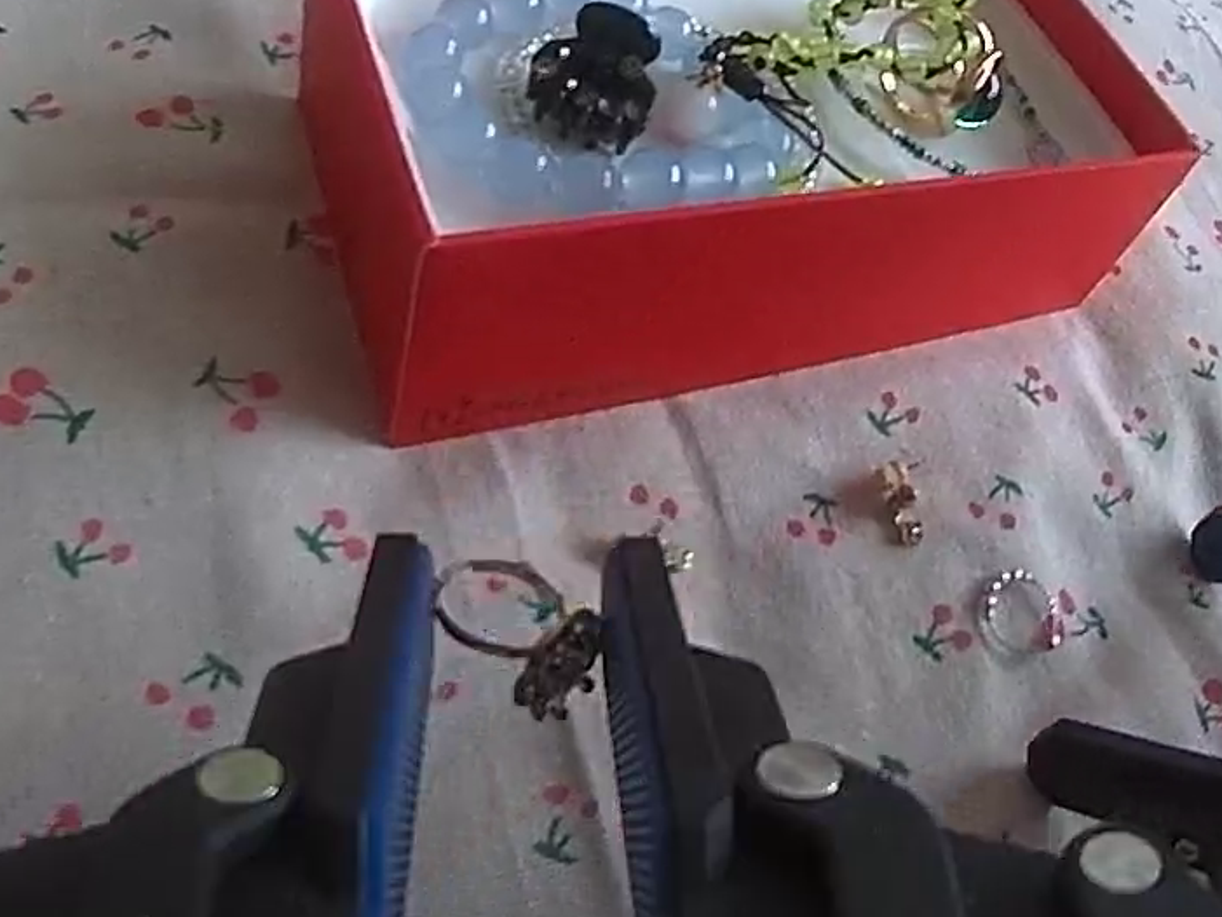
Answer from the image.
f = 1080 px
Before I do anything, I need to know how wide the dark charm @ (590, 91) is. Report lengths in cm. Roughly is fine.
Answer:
2
